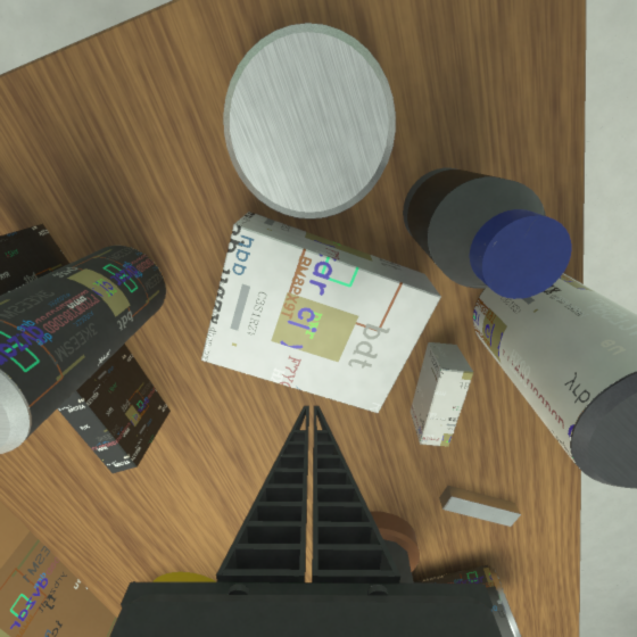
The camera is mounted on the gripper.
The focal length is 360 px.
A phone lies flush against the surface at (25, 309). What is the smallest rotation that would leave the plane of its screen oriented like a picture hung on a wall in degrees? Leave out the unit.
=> 0
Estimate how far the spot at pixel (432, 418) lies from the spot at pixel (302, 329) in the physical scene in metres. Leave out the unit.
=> 0.113
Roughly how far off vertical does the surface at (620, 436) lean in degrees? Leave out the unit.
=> 90
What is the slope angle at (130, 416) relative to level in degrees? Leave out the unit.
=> 90
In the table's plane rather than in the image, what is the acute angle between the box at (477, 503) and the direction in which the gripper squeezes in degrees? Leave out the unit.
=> 17
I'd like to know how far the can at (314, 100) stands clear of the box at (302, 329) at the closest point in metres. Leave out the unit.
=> 0.012
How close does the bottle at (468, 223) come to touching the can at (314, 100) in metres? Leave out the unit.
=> 0.024
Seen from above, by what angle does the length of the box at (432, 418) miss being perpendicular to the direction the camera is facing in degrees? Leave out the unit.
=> 85
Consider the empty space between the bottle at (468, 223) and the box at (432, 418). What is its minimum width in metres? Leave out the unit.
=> 0.070
